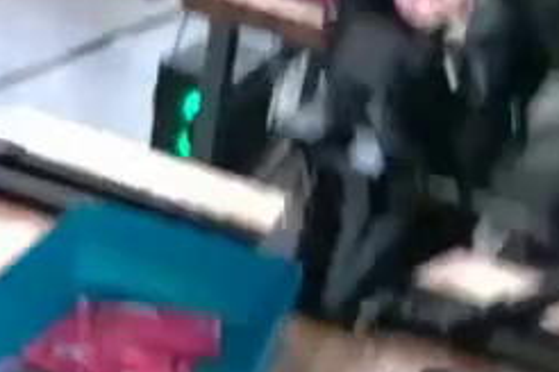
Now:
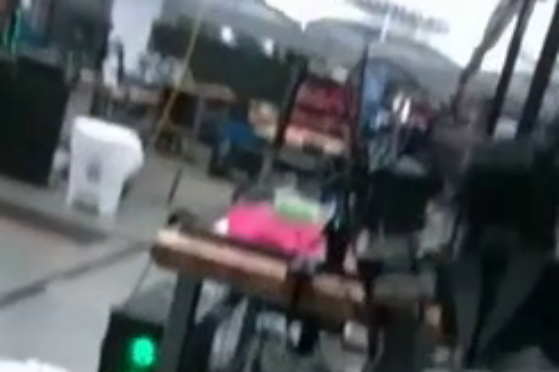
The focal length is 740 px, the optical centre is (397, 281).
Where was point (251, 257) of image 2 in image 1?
[287, 0]
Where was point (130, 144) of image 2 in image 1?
out of view
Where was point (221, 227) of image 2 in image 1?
out of view
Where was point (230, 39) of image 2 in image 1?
out of view
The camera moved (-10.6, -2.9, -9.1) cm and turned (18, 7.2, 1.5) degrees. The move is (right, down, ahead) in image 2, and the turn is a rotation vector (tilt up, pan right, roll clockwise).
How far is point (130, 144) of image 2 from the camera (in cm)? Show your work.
Match in image 1: out of view, so can't triangulate
Estimated depth: about 501.1 cm
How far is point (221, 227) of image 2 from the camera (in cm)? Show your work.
Match in image 1: out of view, so can't triangulate
Estimated depth: about 193.3 cm
